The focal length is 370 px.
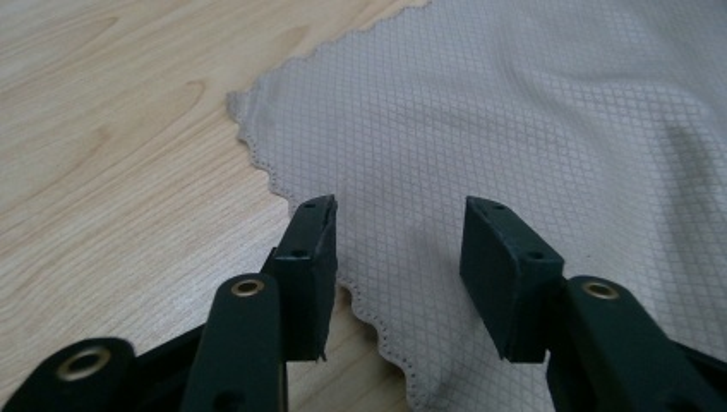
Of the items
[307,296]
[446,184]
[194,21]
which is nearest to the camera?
[307,296]

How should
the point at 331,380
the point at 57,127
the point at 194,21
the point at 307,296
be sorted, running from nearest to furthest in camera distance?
1. the point at 307,296
2. the point at 331,380
3. the point at 57,127
4. the point at 194,21

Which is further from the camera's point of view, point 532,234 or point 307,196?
point 307,196

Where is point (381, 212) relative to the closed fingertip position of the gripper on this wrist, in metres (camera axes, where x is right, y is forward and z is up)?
(-0.004, 0.012, 0.004)

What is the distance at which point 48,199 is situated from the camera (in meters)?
0.134

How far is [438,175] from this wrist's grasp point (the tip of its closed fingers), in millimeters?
28

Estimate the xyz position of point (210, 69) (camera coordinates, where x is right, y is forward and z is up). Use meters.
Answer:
(-0.064, 0.157, 0.058)

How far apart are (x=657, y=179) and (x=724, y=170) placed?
18 millimetres

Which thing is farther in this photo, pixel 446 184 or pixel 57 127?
pixel 57 127

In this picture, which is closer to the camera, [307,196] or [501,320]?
[501,320]

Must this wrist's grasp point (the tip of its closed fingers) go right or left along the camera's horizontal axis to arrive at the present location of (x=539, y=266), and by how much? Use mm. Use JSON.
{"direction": "right", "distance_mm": 22}

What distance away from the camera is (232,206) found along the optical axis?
0.129 m

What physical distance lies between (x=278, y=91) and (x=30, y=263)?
0.105m

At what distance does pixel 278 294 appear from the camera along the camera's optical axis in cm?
6.6

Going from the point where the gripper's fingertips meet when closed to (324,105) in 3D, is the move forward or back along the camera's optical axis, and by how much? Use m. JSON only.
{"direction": "forward", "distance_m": 0.033}

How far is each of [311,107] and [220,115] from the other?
36 millimetres

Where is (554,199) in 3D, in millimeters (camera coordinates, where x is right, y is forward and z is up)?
(64, 123, 2)

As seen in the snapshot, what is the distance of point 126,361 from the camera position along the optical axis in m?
0.054

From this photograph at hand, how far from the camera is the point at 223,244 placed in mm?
123

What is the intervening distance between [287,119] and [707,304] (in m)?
0.142

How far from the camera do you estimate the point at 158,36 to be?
16.7 centimetres

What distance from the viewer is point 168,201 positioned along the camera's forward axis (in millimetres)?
131

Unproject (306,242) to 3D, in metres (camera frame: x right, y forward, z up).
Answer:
(-0.011, 0.075, -0.008)

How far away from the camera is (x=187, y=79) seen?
0.155m

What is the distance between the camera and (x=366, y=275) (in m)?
0.113

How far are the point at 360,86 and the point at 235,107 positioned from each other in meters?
0.050
